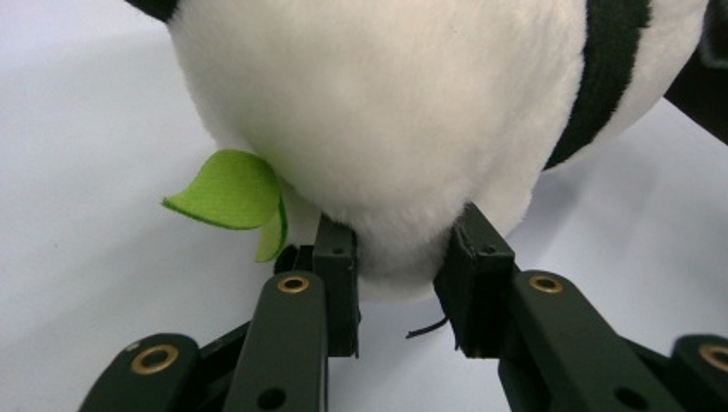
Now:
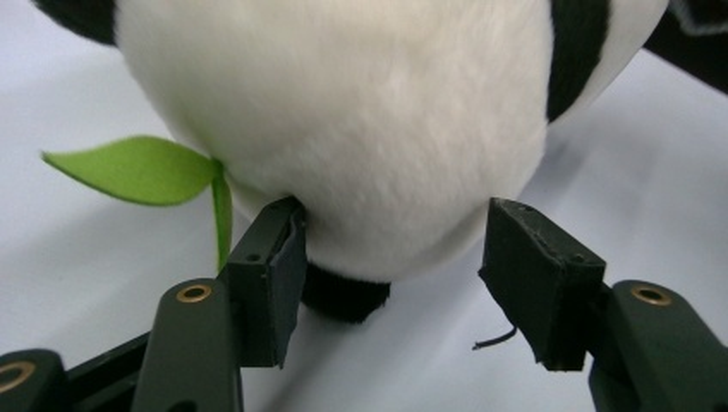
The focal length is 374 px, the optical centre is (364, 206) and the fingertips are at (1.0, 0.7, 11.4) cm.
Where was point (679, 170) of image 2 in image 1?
[668, 205]
